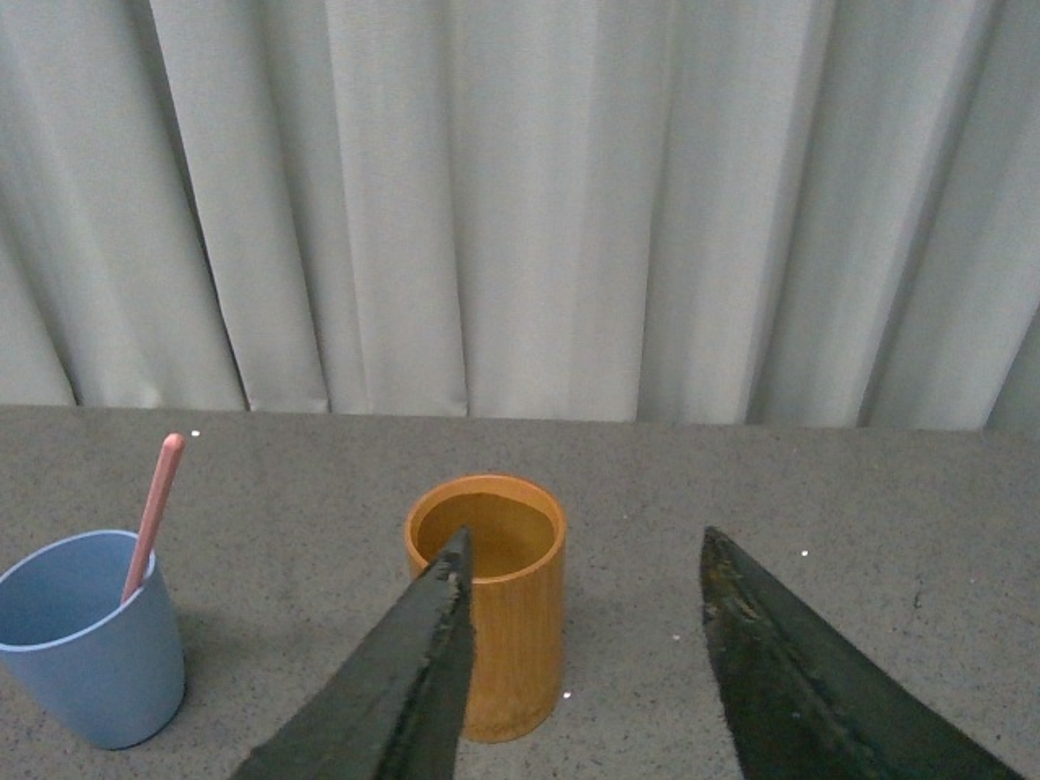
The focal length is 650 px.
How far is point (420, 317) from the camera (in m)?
0.576
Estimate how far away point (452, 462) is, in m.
0.570
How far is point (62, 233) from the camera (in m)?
0.573
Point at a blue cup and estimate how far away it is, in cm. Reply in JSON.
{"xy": [103, 662], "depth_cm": 31.0}
